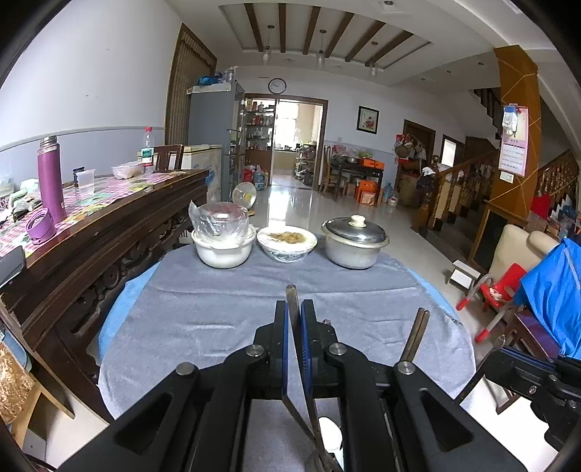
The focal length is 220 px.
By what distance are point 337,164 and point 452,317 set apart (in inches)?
157.75

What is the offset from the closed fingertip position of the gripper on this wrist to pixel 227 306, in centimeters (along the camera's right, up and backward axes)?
(-13.4, -8.9, -32.7)

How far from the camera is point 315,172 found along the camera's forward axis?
4642mm

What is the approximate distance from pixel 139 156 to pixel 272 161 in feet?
11.002

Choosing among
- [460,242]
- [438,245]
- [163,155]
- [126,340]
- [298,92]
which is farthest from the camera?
[298,92]

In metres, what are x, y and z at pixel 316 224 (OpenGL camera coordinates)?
(0.337, 0.300, -2.751)

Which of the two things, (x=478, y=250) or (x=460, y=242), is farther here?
(x=460, y=242)

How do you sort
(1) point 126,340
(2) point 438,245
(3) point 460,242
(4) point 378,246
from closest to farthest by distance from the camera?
(1) point 126,340 → (4) point 378,246 → (3) point 460,242 → (2) point 438,245

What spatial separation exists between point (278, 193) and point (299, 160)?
4.463 ft

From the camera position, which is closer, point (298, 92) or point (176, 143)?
point (176, 143)

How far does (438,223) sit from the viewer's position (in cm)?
277.3

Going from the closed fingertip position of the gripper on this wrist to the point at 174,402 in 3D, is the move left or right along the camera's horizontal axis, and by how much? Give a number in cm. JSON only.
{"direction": "left", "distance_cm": 3.5}

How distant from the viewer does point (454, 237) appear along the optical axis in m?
2.398

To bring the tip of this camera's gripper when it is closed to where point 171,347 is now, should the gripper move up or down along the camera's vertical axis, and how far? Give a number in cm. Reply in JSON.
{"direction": "down", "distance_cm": 14.2}

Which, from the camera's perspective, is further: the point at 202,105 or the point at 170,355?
the point at 202,105

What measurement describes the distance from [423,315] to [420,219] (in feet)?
11.306

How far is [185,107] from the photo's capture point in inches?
89.36

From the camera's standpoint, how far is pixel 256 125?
4111 millimetres

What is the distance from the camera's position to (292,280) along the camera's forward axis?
57.4 centimetres

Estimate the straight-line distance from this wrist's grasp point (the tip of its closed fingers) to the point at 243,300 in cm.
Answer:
37.7

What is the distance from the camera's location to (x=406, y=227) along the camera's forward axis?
3154mm

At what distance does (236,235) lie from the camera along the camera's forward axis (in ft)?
1.823

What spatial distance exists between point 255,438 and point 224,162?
293.8 cm

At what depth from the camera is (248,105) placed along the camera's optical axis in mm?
3893

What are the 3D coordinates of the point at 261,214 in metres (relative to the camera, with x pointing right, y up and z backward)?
(-0.369, 0.450, -2.893)

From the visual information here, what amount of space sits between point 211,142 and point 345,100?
9.993 ft

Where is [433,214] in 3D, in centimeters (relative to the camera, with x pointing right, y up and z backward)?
(212.0, 51.6, -276.3)
